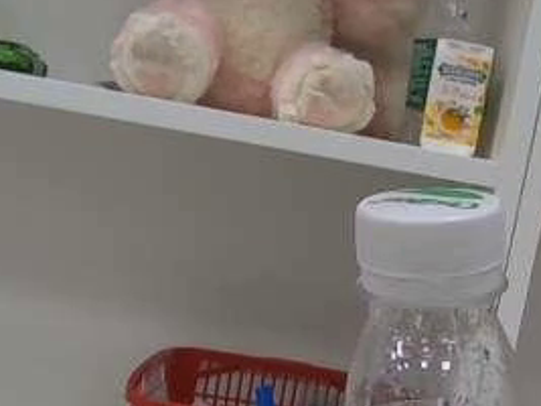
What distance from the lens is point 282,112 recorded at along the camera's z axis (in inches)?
23.61

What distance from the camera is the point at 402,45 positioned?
682mm

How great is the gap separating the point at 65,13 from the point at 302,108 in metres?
0.319

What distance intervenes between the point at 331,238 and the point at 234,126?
0.268 m

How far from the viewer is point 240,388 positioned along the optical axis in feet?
2.629

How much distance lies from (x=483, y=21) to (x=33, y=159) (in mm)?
446

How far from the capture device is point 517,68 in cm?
54.3

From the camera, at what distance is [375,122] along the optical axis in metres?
0.677

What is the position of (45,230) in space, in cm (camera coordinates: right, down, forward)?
(-21.6, 3.0, 82.0)

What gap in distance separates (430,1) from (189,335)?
0.398 m

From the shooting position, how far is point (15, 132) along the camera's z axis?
2.679ft

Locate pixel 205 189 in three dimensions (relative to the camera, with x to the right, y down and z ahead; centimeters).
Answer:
(-6.0, -1.1, 80.1)

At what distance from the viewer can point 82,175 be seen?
812 mm

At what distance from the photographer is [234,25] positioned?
25.66 inches

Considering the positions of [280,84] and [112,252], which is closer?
[280,84]

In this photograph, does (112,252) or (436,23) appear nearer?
(436,23)

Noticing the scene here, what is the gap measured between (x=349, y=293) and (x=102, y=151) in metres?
0.275

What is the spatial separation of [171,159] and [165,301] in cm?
14.0

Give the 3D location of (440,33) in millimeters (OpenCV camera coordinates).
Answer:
(134, -132, 630)

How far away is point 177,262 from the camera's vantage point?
80.9 cm
